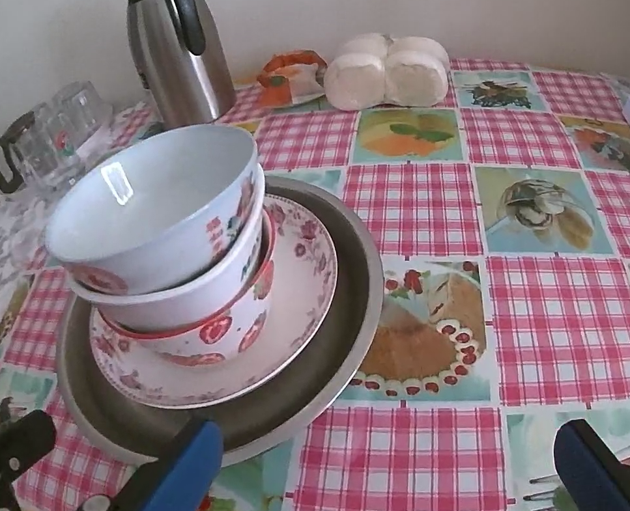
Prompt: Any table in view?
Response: yes

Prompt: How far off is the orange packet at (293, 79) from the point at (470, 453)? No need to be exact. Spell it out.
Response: four hundred seventy-five millimetres

